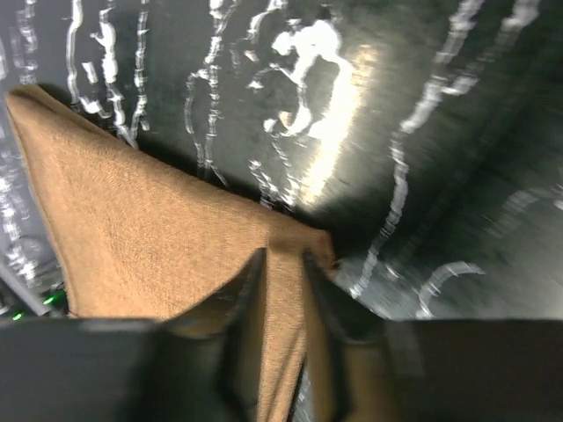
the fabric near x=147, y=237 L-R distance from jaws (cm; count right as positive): -8.1
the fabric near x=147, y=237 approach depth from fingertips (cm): 4.2
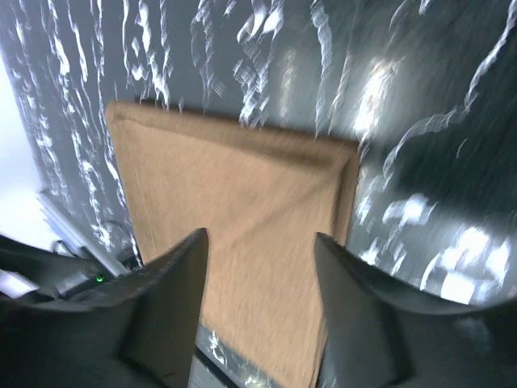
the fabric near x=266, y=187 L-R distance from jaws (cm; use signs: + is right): 0.5
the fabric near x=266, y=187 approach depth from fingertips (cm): 6.0
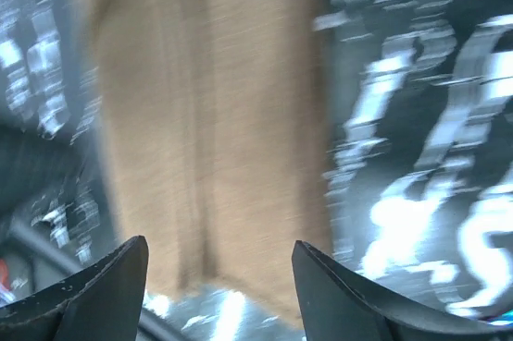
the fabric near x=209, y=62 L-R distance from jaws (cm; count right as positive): -0.4
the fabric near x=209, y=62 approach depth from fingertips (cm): 11.0
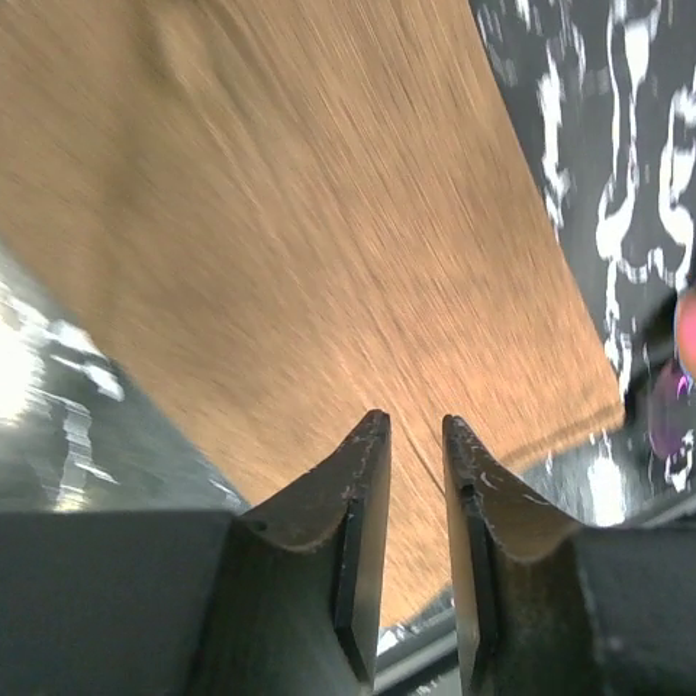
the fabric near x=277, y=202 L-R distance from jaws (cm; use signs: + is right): -4.9
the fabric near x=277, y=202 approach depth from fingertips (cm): 7.9
